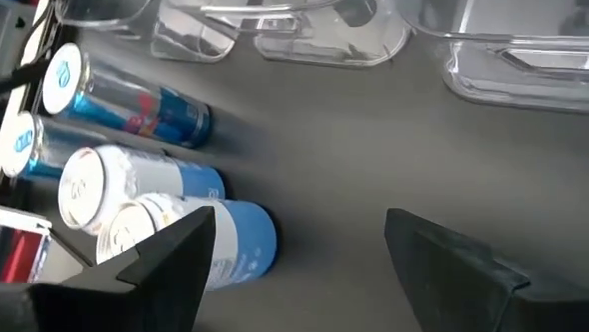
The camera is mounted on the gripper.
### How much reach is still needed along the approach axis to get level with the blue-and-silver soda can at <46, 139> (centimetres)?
14.9 cm

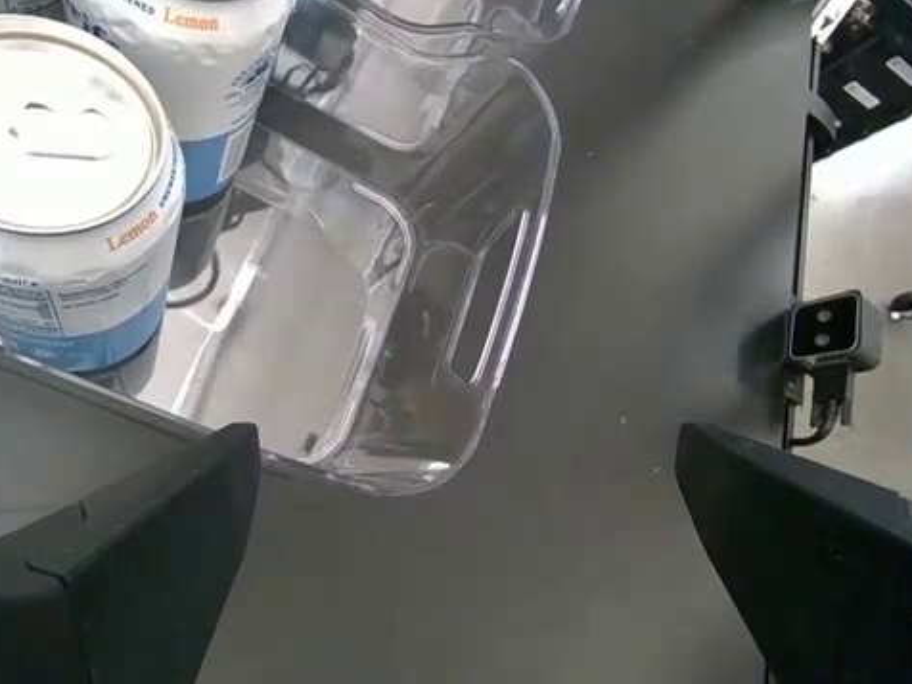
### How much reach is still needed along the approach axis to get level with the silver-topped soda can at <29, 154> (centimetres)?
4.9 cm

